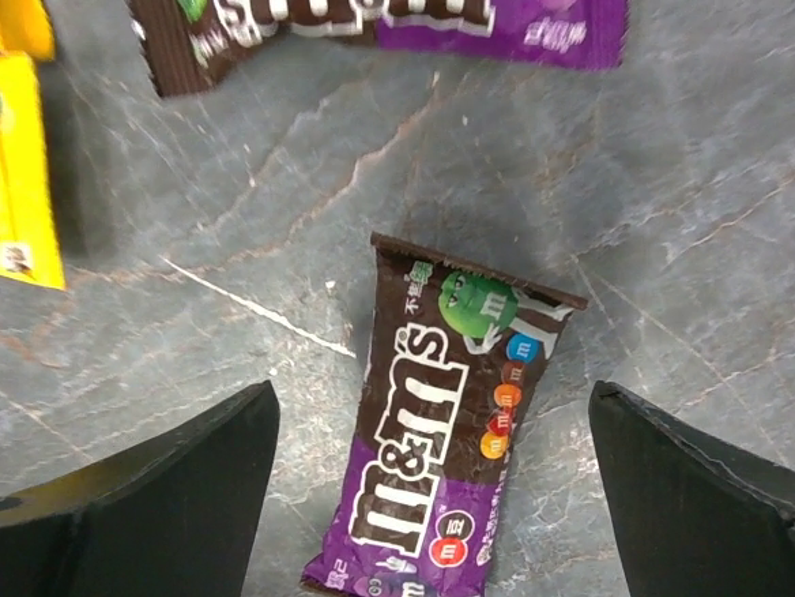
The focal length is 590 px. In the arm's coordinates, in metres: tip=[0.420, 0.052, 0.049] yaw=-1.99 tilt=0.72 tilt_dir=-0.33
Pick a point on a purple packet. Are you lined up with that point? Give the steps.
Purple packet: at (467, 323)
Spot straight below the gripper: (437, 378)
Offset right in the picture: about 0.008 m
Offset up in the picture: about 0.016 m
Picture right, in the arm's axes = (cos(yaw), sin(yaw)) = (cos(-1.99), sin(-1.99)) = (-0.407, -0.913)
Picture up, in the arm's axes = (-sin(yaw), cos(yaw)) = (0.913, -0.407)
Move = offset right * picture right + offset up * picture up = 0.008 * (-0.407, -0.913) + 0.016 * (0.913, -0.407) = (0.011, -0.014) m
Target = tip + move = (0.420, 0.052) + (0.011, -0.014) = (0.431, 0.038) m
Length of the move = sqrt(0.011^2 + (-0.014)^2) = 0.018 m
Lined up (within 0.02 m)? 0.018 < 0.02, so yes
